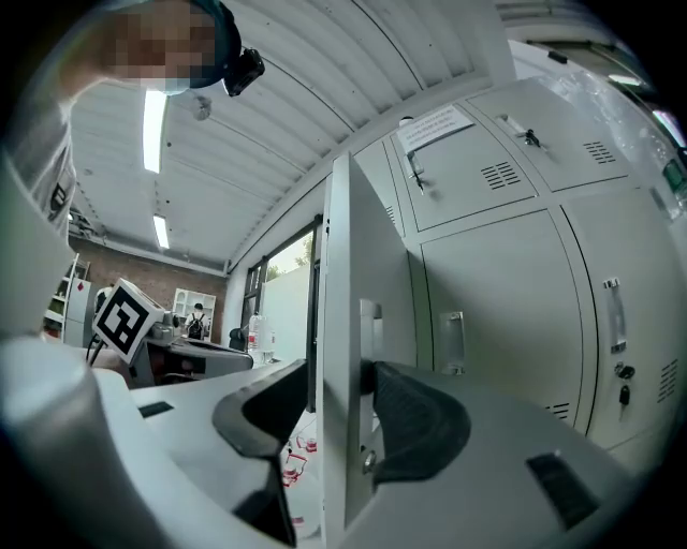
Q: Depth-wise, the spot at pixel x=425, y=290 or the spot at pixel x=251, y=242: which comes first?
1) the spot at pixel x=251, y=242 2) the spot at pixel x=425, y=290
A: 2
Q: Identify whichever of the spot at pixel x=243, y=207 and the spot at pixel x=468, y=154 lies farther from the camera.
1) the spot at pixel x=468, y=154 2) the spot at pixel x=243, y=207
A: 2
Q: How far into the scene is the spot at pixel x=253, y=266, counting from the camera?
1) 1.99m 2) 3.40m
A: 2
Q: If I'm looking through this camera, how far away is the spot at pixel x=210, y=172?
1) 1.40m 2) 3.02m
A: 1
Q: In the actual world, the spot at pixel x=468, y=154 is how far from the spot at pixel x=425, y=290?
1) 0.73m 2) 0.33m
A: 2
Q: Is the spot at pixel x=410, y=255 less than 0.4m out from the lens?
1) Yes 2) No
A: 1
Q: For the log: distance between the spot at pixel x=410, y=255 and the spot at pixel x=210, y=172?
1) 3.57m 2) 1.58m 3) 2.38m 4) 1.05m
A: 3
